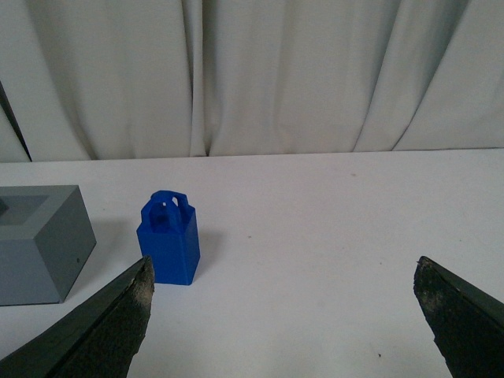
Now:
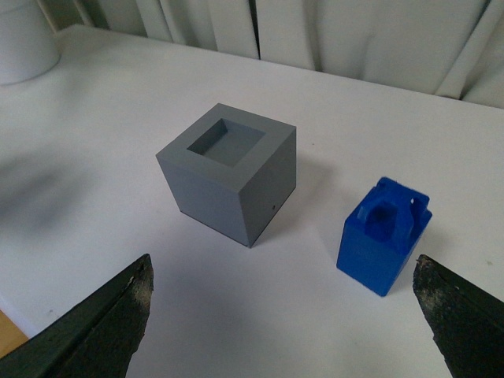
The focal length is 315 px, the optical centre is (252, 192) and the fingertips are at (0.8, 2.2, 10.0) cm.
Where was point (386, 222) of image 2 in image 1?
[165, 220]
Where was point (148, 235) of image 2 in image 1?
out of view
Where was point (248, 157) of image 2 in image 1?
[35, 212]
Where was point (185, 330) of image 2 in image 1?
out of view
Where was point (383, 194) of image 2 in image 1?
[154, 200]
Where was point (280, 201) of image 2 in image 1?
[84, 255]
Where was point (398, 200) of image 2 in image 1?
[164, 199]
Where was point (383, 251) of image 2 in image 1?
[169, 238]
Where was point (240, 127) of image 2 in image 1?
[21, 199]
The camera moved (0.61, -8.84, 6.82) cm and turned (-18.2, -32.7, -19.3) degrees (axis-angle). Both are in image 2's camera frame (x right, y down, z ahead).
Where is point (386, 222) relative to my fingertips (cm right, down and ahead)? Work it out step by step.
Same point in image 1: (165, 220)
Lens distortion: small
With the camera's turn undone = (165, 220) rotated by (18.2, 32.7, 19.3) degrees = (362, 118)
Disparity in y = 118 - 222 = -104 px
Pixels from centre = 118 - 192 = -74 px
Depth = (focal length · move down - pixels from centre · move ahead) / disparity = (315 · (-8.84) - (-74) · 6.82) / (-104) = (-2784.6 - (-504.68)) / (-104) = -2279.92 / (-104) = 21.9 cm
Right of the camera = (x - centre x) · depth / focal length = (386 - 252) · 21.9 / 315 = 9.3 cm
Down from the camera = (y - centre y) · depth / focal length = (222 - 192) · 21.9 / 315 = 2.1 cm
Offset = (right, down, depth) - fingertips = (9.3, 2.1, 21.9) - (0.8, 2.2, 10.0) = (8.5, -0.1, 11.9) cm
If I closed now, would that point be between the fingertips? no
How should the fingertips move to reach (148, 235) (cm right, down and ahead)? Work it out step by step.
Same point in image 1: out of view, so can't triangulate
Depth ≈ 32.1 cm
Right of the camera = (x - centre x) · depth / focal length = (148 - 252) · 32.1 / 315 = -10.6 cm
Down from the camera = (y - centre y) · depth / focal length = (235 - 192) · 32.1 / 315 = 4.4 cm
Offset = (right, down, depth) - fingertips = (-10.6, 4.4, 32.1) - (0.8, 2.2, 10.0) = (-11.4, 2.2, 22.1) cm
If I closed now, would that point be between the fingertips? no
